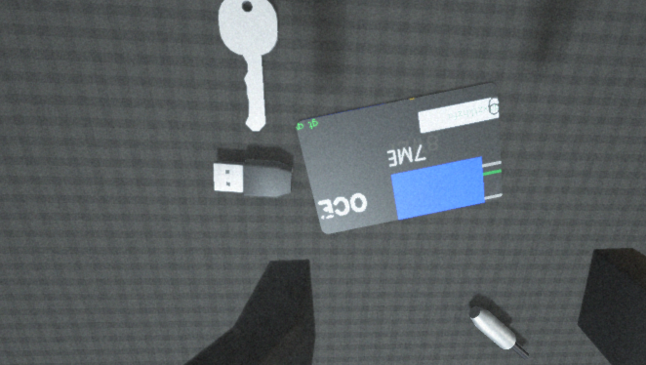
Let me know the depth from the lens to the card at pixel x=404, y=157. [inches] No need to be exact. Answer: 6
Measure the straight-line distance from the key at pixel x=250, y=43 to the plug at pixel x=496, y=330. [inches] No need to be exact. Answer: 7
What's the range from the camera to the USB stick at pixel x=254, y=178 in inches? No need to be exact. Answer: 6
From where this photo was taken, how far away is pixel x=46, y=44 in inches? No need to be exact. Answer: 6
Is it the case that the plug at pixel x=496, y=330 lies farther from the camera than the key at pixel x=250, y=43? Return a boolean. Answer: true
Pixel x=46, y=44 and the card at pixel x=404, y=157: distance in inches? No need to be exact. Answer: 6
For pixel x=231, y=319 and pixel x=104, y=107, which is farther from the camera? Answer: pixel x=231, y=319
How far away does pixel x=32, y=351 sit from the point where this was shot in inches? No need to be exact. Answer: 7
